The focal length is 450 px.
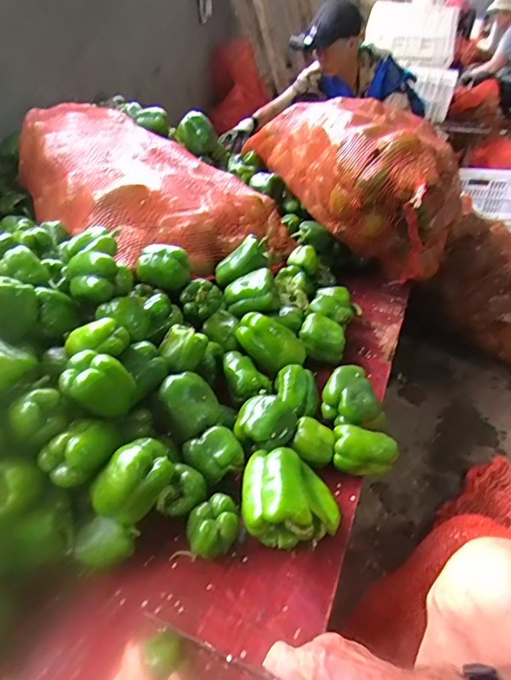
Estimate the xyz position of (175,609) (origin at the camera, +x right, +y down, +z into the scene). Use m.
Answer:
(-0.088, 0.298, 0.501)

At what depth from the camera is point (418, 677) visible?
33.6cm

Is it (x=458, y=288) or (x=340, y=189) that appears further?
(x=458, y=288)

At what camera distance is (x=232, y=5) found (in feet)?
6.208

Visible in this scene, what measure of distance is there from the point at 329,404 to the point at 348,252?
1.739 ft

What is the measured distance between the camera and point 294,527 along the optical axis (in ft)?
1.773

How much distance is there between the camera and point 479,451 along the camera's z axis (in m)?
1.054

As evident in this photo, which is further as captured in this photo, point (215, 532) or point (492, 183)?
point (492, 183)

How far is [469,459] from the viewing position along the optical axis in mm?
1034

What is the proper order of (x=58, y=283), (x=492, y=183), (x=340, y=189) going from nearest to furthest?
(x=58, y=283) → (x=340, y=189) → (x=492, y=183)

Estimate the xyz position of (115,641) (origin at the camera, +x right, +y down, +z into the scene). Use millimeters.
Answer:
(-148, 318, 478)

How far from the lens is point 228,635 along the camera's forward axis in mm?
487

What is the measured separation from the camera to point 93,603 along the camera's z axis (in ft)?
1.655

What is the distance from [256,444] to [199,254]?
409mm

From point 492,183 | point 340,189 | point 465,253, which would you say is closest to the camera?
point 340,189

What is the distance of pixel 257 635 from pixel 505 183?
7.831ft

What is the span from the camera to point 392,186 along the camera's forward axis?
82.7 cm

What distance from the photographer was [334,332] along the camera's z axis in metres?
0.822

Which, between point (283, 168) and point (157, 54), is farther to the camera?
point (157, 54)

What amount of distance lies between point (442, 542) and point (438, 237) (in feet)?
2.061

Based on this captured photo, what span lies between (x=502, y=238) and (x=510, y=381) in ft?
1.363

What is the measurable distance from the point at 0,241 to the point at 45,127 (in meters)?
0.452

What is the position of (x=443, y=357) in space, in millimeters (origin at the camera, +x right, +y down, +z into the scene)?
(548, 51, 1323)
